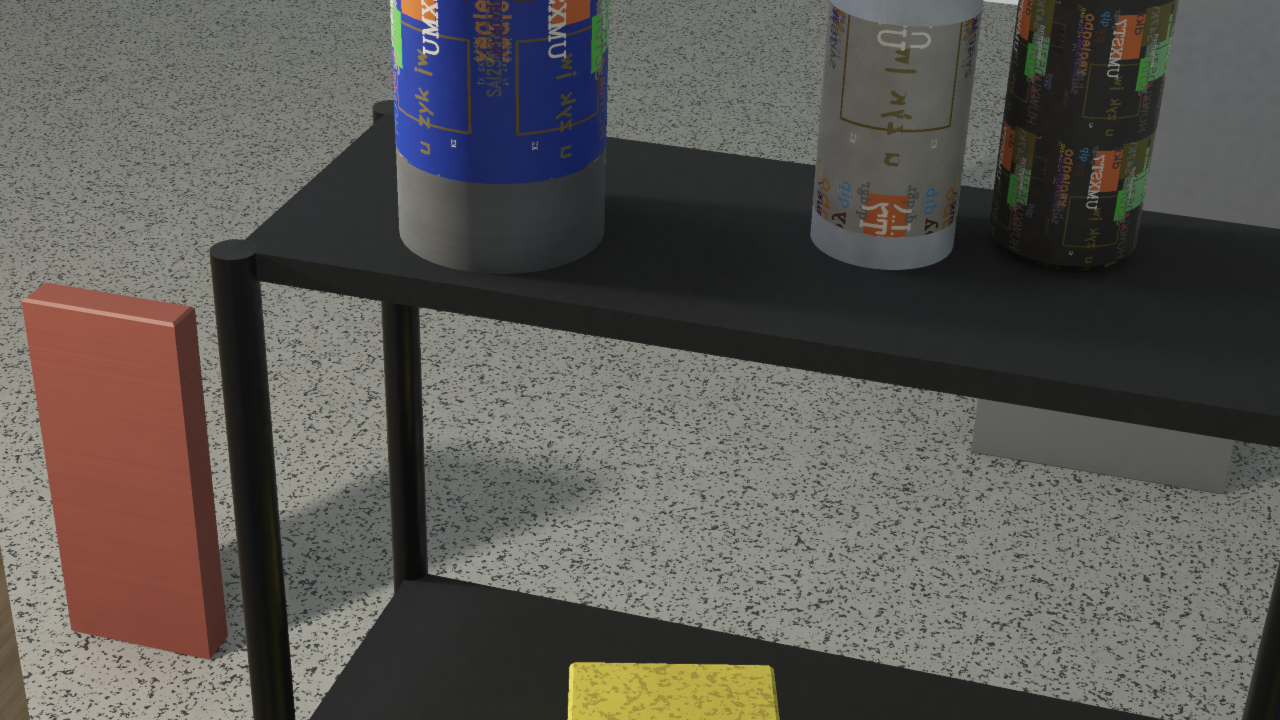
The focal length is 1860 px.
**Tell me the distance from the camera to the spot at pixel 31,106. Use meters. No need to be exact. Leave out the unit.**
4.4

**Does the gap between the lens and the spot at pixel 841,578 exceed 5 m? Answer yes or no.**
No.

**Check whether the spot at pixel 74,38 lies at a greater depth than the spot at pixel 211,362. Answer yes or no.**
Yes.

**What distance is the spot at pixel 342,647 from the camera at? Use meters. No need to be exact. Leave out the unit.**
2.7

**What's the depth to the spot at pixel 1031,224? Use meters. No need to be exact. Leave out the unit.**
0.8

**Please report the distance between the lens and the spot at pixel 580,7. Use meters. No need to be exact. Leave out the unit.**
0.7

